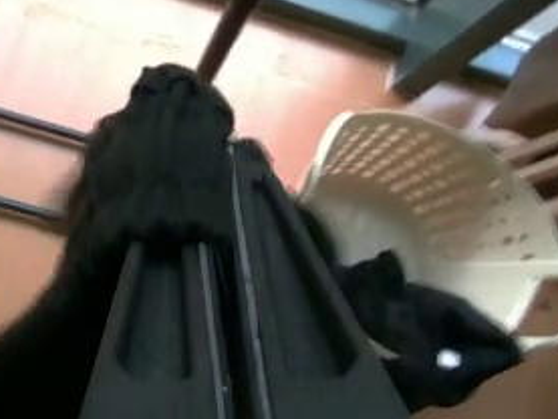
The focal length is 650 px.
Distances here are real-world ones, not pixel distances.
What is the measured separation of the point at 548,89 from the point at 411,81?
25.4 cm

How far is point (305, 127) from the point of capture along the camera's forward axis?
1.398m

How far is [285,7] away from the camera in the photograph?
1.418m

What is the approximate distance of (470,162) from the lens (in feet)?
3.902

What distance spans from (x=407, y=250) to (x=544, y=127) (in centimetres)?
35.4

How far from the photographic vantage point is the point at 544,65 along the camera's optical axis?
1.360 metres

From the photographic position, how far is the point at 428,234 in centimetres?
135.0

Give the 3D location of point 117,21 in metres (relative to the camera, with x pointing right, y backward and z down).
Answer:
(-0.327, -1.291, -0.384)

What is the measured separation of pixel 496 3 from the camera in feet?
3.856

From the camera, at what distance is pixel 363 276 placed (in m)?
1.316

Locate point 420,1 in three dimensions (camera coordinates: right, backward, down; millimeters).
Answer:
(295, -1467, -448)

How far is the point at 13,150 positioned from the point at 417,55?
0.839 meters

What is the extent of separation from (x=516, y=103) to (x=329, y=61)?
1.255ft

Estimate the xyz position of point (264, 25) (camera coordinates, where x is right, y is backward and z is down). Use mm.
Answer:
(-34, -1416, -397)

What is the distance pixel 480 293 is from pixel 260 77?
597 millimetres

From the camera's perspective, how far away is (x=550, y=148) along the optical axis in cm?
136.3

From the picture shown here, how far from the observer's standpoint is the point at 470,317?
1054 mm

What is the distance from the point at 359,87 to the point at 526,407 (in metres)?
0.762
